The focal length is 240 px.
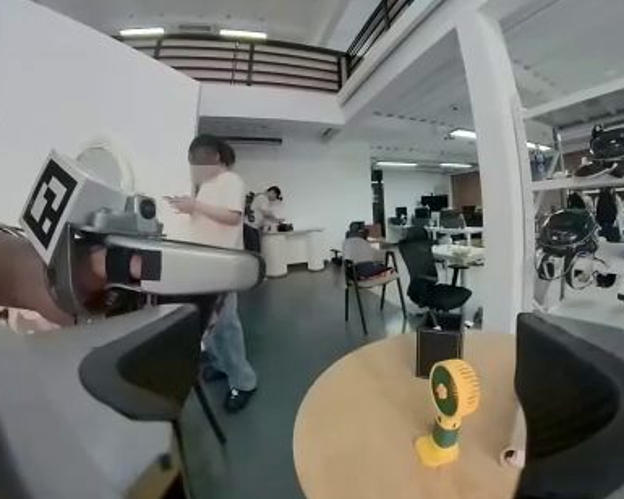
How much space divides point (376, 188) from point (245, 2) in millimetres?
5550

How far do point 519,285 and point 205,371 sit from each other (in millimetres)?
2047

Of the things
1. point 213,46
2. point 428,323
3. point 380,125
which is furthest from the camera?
point 380,125

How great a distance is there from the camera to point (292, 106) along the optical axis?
10.137 ft

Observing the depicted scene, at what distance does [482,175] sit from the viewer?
1255 millimetres

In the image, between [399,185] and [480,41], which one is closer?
[480,41]

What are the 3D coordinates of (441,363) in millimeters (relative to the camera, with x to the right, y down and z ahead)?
(169, 162, 302)

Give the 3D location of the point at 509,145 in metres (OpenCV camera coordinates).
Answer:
(1.129, -0.555, 1.042)

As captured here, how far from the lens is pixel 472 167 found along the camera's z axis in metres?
5.021

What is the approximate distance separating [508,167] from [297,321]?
223.3 cm

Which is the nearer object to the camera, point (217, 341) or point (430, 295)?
point (217, 341)

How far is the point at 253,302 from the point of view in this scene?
123.69 inches

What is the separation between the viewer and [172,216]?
5.210 ft

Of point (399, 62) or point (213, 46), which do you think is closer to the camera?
point (399, 62)

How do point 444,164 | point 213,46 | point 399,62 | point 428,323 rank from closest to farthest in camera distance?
point 428,323
point 399,62
point 213,46
point 444,164

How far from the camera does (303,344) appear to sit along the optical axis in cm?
206.8

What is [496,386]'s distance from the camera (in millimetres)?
391

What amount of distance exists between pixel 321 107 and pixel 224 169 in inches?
95.45

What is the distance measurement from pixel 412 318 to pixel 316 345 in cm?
98.9

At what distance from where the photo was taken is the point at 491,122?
3.553 ft

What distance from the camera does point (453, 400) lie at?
265 millimetres

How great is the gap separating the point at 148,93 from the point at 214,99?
5.559 feet

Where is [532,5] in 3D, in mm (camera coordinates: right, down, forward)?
(1662, -1782, 810)
